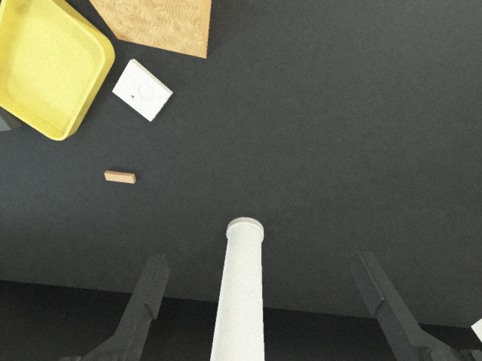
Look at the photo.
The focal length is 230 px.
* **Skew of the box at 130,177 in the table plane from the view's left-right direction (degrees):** 6
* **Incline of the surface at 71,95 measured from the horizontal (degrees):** 0
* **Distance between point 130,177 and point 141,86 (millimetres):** 197
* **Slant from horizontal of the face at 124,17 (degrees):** 53
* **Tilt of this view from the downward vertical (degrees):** 34
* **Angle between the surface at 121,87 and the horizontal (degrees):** 0
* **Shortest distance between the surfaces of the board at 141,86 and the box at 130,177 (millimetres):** 140
